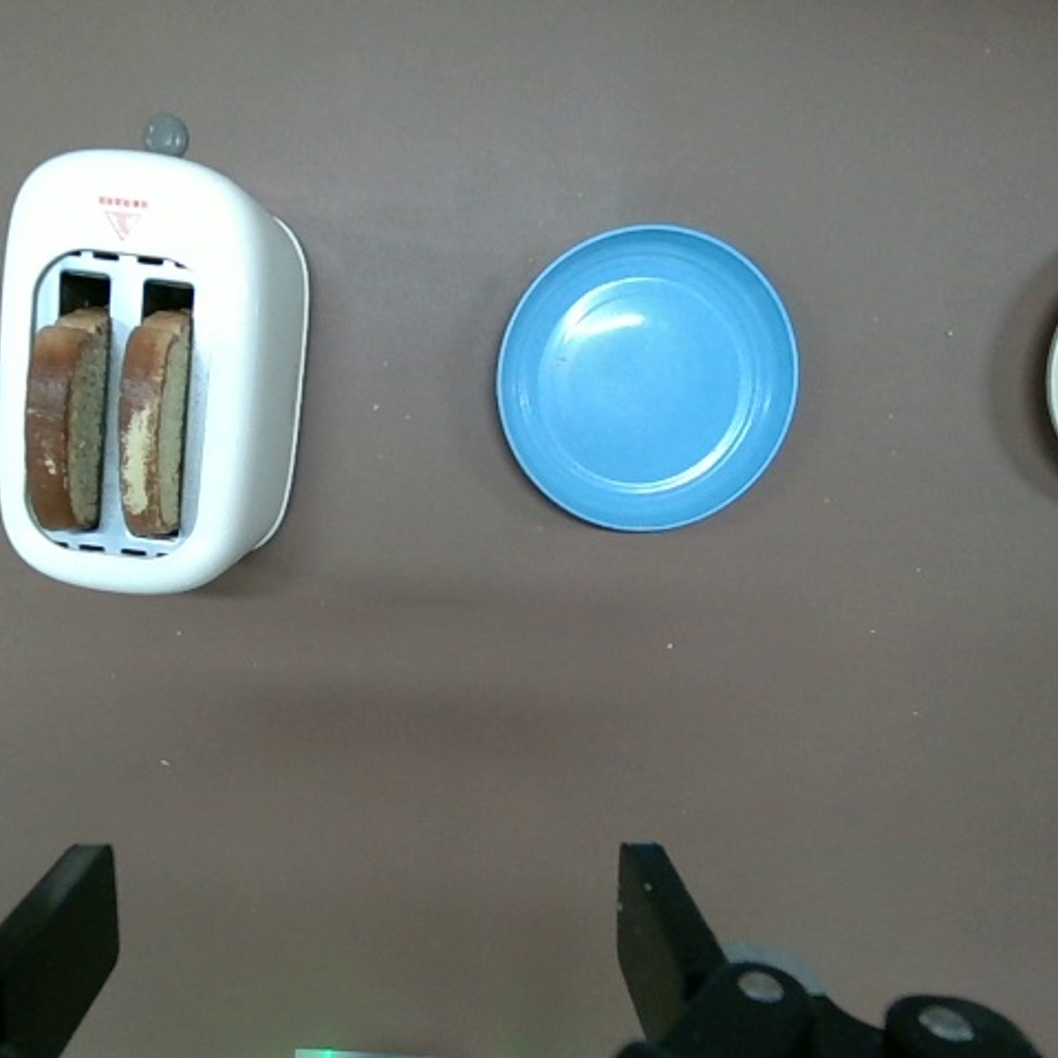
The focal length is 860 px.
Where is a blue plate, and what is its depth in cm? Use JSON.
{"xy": [649, 353], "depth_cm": 57.0}
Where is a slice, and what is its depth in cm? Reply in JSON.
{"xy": [67, 391], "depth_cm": 38.0}
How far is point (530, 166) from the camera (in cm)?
55.7
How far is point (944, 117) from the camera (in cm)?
55.1
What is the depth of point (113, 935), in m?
0.152
